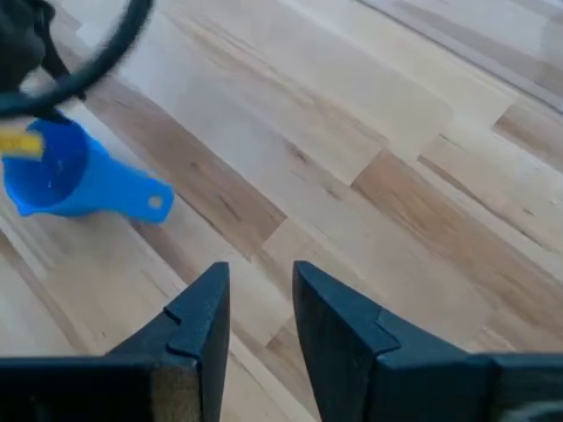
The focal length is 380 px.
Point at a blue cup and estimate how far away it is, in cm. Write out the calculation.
Pixel: (42, 183)
Edge pixels: (3, 166), (145, 174)
Apparent size = √((145 - 3)² + (174 - 166)²) = 142 px
Physical size ≈ 10.8 cm
Depth = focal length · physical size / apparent size = 380 · 10.8 / 142 = 28.9 cm
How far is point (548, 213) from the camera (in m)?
0.24
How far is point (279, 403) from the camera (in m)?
0.25
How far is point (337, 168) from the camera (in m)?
0.28
